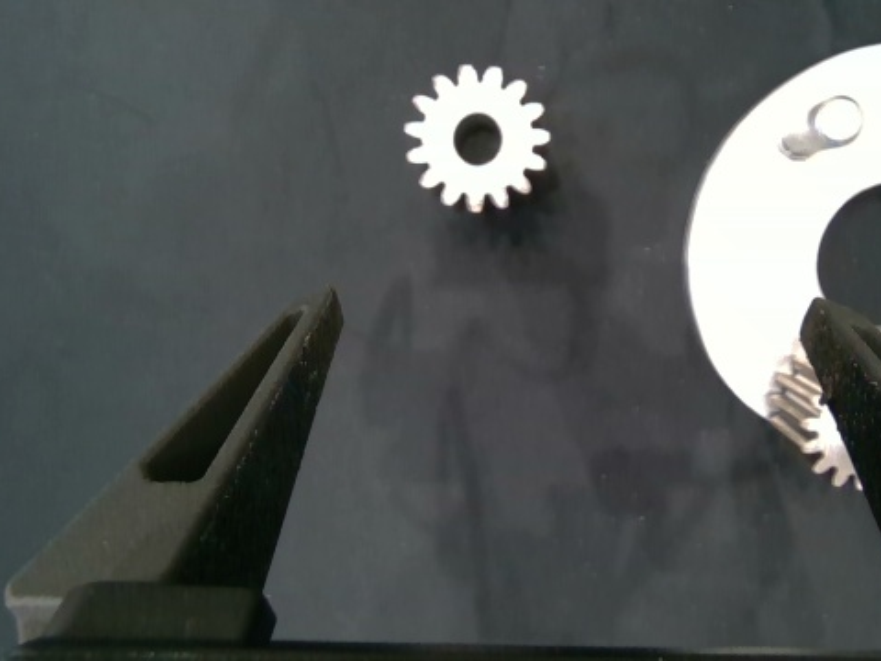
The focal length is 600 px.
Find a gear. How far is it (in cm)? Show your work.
Position in the image: (476, 100)
Edge pixels: (447, 77), (508, 198)
Apparent span = sqrt((508 - 447)**2 + (198 - 77)**2) = 136 px
Actual span ~ 3.9 cm
Distance from the camera = focal length * actual span / apparent span = 600 * 3.9 / 136 = 17.2 cm
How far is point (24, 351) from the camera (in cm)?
20.7
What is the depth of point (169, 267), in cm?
20.3
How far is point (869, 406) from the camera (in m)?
0.099
